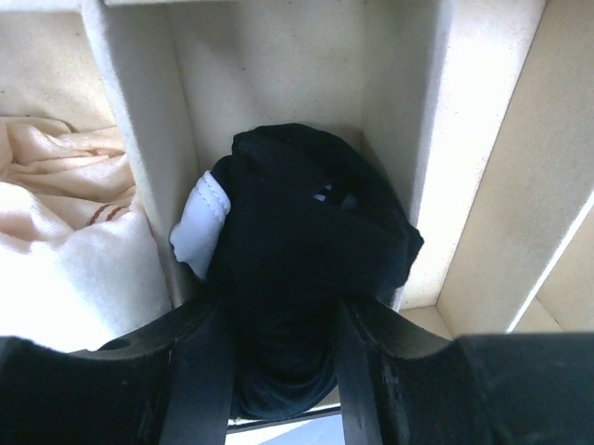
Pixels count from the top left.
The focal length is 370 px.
What is the Euclidean distance between the underwear located at 306,269 and point 339,70?
(a) 33 mm
(b) 61 mm
Answer: b
Guess how far point 179,204 is from the lens.
(a) 94 mm
(b) 37 mm
(c) 59 mm
Answer: a
The cream garment located at 65,232 — depth?
(a) 118 mm
(b) 78 mm
(c) 179 mm
Answer: b
